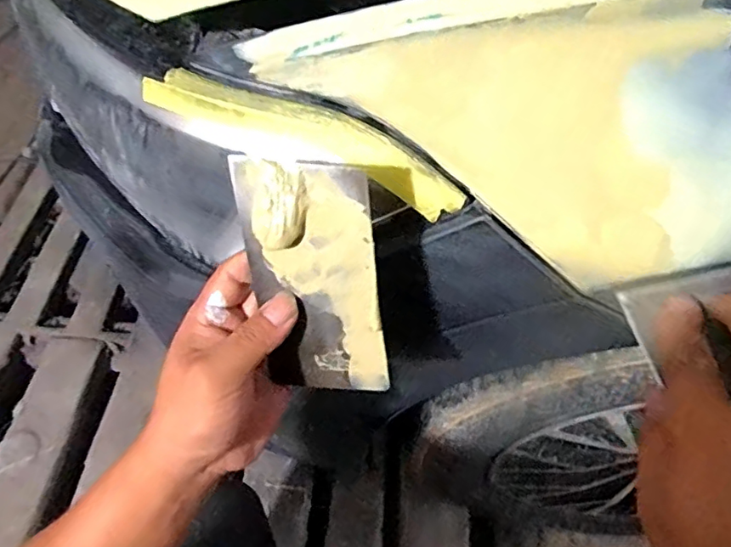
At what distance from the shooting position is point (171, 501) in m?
0.322

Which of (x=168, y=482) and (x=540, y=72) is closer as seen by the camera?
(x=540, y=72)

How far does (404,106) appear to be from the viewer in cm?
29.9

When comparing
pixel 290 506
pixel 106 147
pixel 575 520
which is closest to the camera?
pixel 106 147

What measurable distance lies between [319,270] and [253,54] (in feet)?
0.440

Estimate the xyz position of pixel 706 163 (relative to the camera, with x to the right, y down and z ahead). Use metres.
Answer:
(0.161, -0.052, 0.262)

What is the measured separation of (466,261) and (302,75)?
14.2cm

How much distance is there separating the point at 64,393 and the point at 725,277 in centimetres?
108.4

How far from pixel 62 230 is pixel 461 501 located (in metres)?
1.053

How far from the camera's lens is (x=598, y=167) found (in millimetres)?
277

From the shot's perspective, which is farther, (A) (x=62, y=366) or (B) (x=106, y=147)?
(A) (x=62, y=366)

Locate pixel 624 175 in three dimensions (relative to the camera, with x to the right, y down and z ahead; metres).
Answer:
(0.128, -0.049, 0.274)

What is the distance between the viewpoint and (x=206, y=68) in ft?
1.129

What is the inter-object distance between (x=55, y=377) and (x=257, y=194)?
3.152 ft

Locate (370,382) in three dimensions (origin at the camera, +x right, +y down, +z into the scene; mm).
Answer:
(3, 64, 323)

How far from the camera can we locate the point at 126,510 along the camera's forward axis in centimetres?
32.0

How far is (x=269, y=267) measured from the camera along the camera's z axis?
31.2 centimetres

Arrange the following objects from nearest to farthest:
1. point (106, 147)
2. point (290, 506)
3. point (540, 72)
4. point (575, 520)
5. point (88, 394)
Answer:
point (540, 72)
point (106, 147)
point (575, 520)
point (290, 506)
point (88, 394)

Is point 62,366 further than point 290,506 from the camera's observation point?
Yes

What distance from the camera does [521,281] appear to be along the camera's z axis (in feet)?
1.045

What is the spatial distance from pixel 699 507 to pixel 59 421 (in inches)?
41.69

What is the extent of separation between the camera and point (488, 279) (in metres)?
0.326

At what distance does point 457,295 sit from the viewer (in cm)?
34.0
